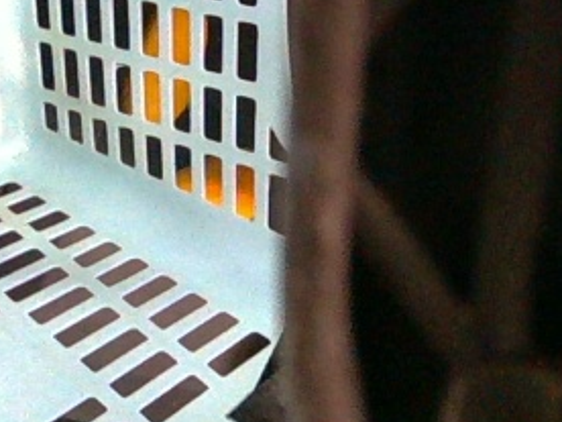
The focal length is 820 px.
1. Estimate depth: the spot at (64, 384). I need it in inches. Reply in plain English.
The spot at (64, 384) is at a depth of 10 in.
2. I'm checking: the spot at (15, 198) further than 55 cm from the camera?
no
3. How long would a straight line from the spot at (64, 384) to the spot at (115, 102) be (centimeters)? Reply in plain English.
The estimated distance from the spot at (115, 102) to the spot at (64, 384) is 11 cm.
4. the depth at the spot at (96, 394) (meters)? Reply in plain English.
The distance from the camera to the spot at (96, 394) is 0.26 m.
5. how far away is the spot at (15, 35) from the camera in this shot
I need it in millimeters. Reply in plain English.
The depth of the spot at (15, 35) is 324 mm.
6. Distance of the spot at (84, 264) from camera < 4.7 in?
no
